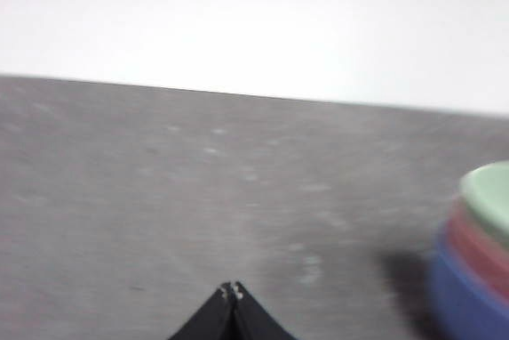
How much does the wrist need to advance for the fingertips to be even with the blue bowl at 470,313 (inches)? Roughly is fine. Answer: 4 in
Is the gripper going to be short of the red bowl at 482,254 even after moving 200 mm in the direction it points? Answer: No
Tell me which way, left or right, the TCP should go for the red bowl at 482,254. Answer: Right
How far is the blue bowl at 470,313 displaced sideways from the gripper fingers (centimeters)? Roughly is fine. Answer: Right by 15 cm
